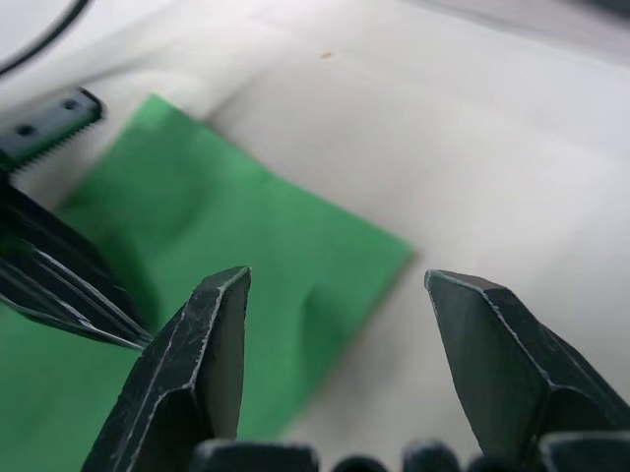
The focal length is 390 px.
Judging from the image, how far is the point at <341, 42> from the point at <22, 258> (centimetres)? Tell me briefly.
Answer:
About 16.8 centimetres apart.
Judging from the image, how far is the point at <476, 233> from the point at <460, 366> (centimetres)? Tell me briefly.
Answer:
About 6.3 centimetres apart.
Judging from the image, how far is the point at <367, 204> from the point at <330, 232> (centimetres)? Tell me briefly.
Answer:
About 1.8 centimetres apart.
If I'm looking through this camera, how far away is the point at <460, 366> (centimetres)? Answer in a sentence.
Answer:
The depth is 8.5 centimetres.
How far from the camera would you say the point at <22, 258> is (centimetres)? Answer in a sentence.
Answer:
The depth is 12.5 centimetres.
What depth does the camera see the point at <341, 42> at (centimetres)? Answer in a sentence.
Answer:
I'd estimate 19.7 centimetres.
